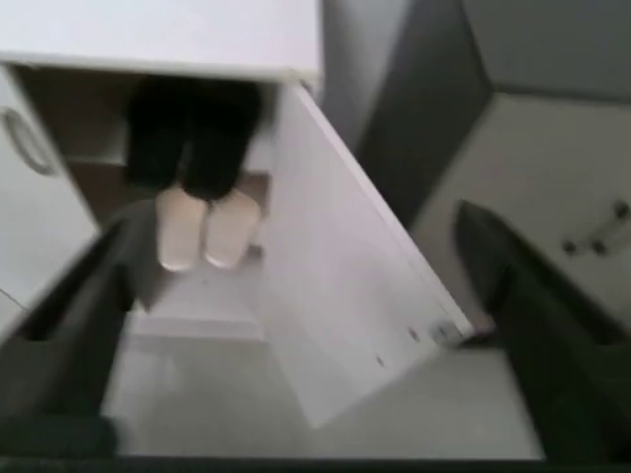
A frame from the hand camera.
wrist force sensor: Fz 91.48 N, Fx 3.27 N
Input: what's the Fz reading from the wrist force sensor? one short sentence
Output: Fz reads 91.48 N.
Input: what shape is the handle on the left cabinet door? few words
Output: a curved arc
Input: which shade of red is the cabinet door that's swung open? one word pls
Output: White
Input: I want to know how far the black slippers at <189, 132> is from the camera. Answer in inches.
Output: 25.3 inches
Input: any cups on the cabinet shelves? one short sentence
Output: No, there are no cups on the shelves.
